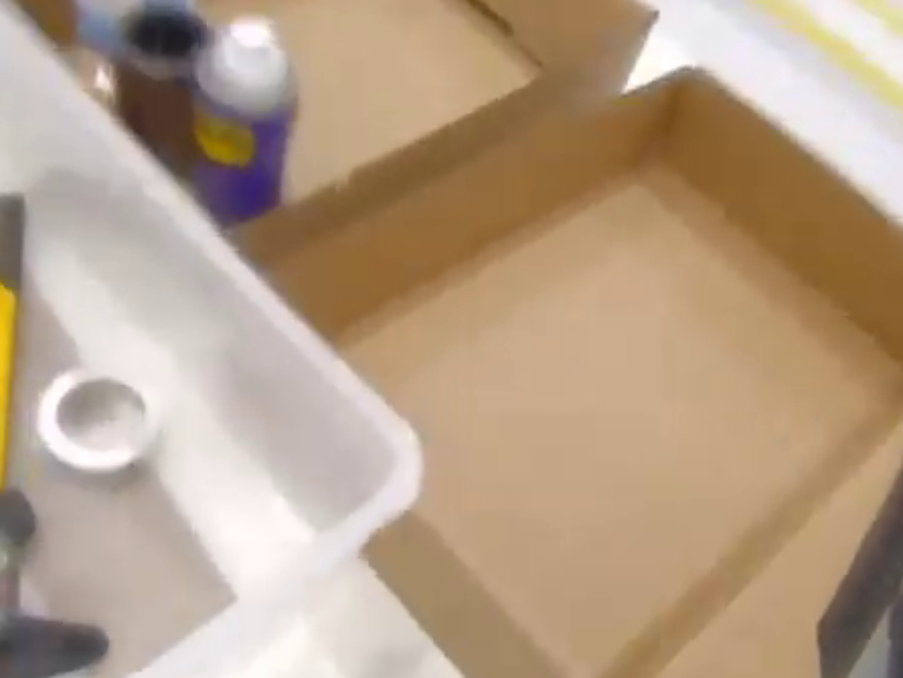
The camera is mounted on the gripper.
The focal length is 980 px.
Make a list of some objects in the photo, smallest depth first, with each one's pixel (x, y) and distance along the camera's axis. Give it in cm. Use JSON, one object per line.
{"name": "purple bottle", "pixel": [248, 92], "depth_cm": 40.8}
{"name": "white tape roll", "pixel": [92, 421], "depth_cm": 41.1}

